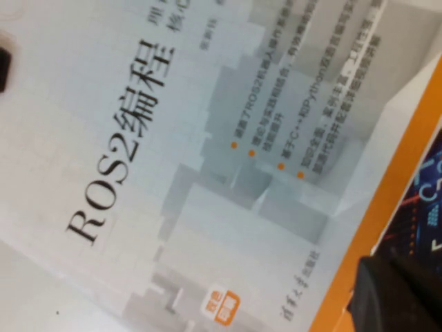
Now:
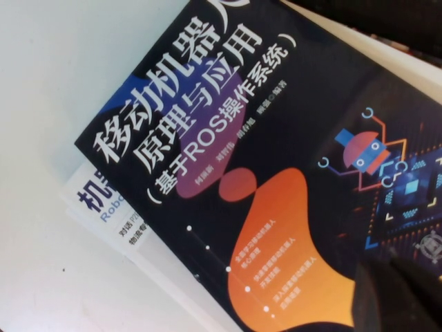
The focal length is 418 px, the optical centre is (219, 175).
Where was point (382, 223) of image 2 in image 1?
[427, 255]
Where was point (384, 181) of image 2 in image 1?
[423, 191]
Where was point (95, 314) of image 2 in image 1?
out of view
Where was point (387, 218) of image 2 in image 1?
[435, 248]
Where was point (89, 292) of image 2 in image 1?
out of view
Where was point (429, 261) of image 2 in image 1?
out of view
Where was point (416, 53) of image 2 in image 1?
out of view
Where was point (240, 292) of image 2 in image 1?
out of view
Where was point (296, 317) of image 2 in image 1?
out of view
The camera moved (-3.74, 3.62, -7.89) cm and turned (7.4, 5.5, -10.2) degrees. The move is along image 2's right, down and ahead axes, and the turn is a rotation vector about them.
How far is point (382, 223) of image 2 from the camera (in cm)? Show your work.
Same point in image 1: (427, 255)
Lens distortion: small
Without the rotation = (427, 255) rotated by (-7.4, -5.5, 10.2) degrees = (364, 341)
Shift in y = 341 − 223 = 118 px
Pixels from centre = 341 − 175 = 166 px
Depth = (focal length × move down − pixels from centre × move ahead) ÷ shift = (418 × 3.62 − 166 × (-7.89)) ÷ 118 = (1513.16 − (-1309.74)) ÷ 118 = 2822.9 ÷ 118 = 23.9 cm
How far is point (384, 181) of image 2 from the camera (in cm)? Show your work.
Same point in image 1: (423, 191)
Lens distortion: small
Without the rotation = (423, 191) rotated by (-7.4, -5.5, 10.2) degrees = (368, 275)
Shift in y = 275 − 181 = 94 px
Pixels from centre = 275 − 175 = 100 px
Depth = (focal length × move down − pixels from centre × move ahead) ÷ shift = (418 × 3.62 − 100 × (-7.89)) ÷ 94 = (1513.16 − (-789)) ÷ 94 = 2302.16 ÷ 94 = 24.5 cm
